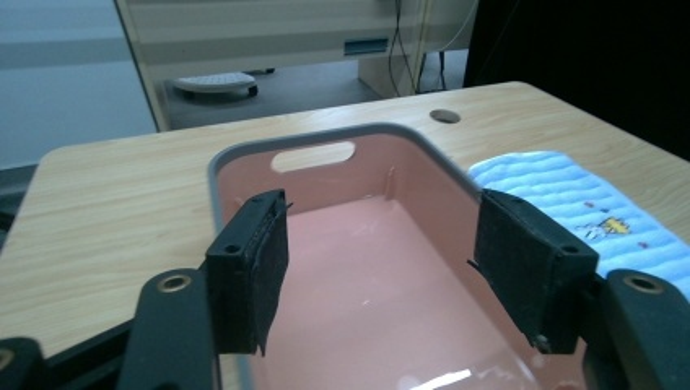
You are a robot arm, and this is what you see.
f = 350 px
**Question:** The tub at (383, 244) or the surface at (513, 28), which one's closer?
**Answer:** The tub at (383, 244).

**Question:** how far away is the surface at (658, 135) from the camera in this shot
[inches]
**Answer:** 38.4 in.

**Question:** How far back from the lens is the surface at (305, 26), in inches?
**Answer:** 54.3 in.

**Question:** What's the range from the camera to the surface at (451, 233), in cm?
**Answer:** 30.7 cm.

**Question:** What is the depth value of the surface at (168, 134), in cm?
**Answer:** 48.2 cm.

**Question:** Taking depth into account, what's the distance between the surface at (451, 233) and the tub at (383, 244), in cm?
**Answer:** 6.5 cm.

